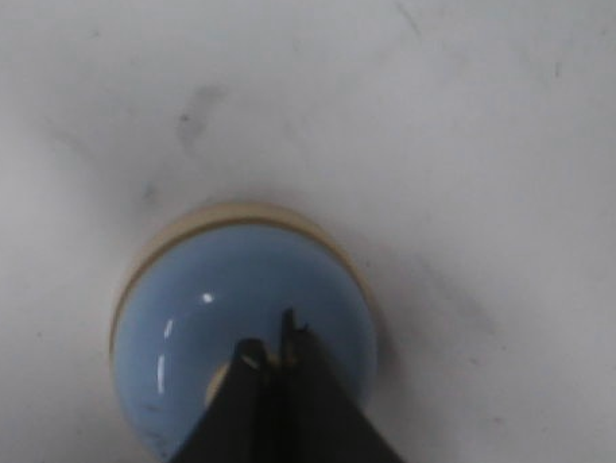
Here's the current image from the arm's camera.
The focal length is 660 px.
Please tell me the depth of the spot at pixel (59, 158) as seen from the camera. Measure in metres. 0.147m
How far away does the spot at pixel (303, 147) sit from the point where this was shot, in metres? 0.158m
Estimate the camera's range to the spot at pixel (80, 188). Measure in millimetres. 150mm
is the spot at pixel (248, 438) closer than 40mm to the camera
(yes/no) no
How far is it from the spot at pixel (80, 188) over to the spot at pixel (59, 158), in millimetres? 8mm
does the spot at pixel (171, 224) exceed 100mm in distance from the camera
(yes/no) yes
